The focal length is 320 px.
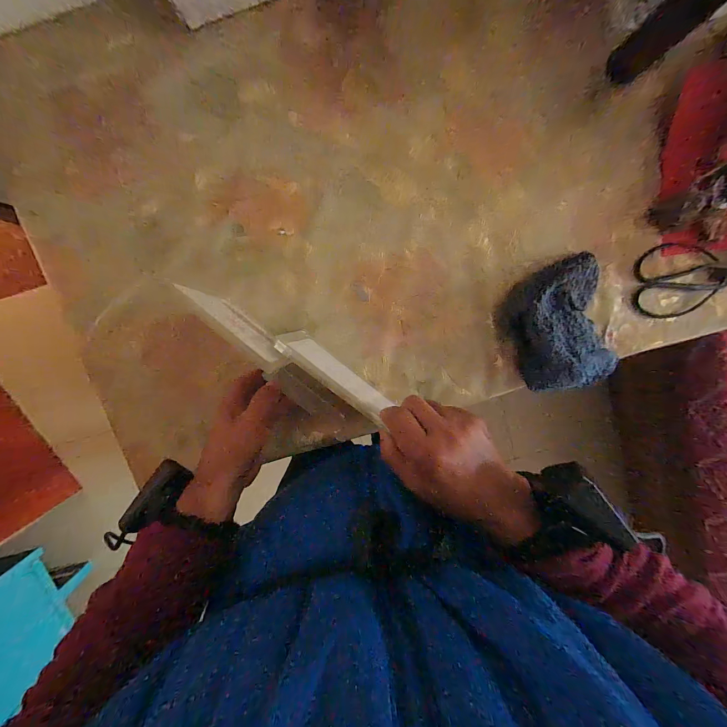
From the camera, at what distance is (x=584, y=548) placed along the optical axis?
0.800 ft

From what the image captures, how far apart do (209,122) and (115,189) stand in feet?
0.470

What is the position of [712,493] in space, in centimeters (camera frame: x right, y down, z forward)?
(101.0, 37.6, 91.3)

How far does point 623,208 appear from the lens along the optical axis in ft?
1.334

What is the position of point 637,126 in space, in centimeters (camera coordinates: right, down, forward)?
(33.2, -28.8, 38.3)

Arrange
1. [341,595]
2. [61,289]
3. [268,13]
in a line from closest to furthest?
[341,595] < [268,13] < [61,289]

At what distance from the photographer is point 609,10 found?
13.84 inches

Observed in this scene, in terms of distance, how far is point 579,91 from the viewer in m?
0.384

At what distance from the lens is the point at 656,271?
1.363 ft

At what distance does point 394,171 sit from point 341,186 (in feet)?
0.228

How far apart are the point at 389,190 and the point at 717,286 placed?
448mm

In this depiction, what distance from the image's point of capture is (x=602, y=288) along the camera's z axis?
41.9 cm

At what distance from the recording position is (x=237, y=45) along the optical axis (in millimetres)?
371

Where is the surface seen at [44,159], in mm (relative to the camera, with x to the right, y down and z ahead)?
(-384, -245, 380)

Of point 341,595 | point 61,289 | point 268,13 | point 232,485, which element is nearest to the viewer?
point 341,595

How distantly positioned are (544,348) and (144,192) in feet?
1.753

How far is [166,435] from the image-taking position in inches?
17.46

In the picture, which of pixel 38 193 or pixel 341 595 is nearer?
pixel 341 595

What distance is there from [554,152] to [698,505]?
1.161m

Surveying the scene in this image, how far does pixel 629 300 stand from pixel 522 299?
0.504ft

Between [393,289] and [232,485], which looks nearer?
[232,485]

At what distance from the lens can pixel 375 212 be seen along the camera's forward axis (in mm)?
403
